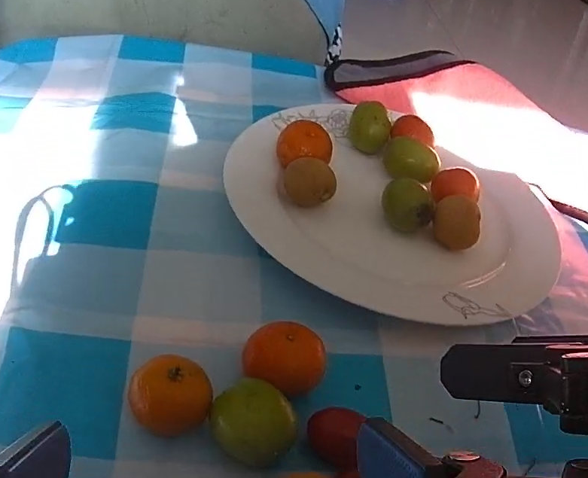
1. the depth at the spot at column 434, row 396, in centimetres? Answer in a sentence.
The camera sees the spot at column 434, row 396 at a depth of 23.7 centimetres.
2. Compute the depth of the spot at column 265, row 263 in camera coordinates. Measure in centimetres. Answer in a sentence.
From where the picture was taken, the spot at column 265, row 263 is about 27.9 centimetres away.
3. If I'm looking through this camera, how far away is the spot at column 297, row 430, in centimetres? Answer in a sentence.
The distance between the lens and the spot at column 297, row 430 is 19.8 centimetres.
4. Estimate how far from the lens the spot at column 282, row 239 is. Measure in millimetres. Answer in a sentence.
The spot at column 282, row 239 appears at a camera distance of 276 millimetres.
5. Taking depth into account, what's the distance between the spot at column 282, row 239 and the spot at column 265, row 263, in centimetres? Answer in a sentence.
Taking depth into account, the spot at column 282, row 239 and the spot at column 265, row 263 are 1.5 centimetres apart.
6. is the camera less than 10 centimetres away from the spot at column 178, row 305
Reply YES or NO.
NO
